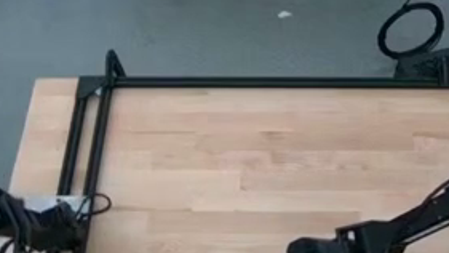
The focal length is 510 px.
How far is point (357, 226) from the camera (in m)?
0.846
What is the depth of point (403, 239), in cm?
77.6
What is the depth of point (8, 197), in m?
0.683
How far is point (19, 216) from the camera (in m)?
0.689
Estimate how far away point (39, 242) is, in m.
0.888
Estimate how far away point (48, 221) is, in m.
0.882
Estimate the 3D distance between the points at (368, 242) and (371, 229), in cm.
2.1
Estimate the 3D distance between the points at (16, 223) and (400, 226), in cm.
54.1
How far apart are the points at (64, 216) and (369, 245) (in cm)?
54.8
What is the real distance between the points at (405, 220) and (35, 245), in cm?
62.9
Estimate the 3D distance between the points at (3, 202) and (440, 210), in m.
0.592
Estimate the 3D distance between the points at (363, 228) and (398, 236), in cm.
7.0
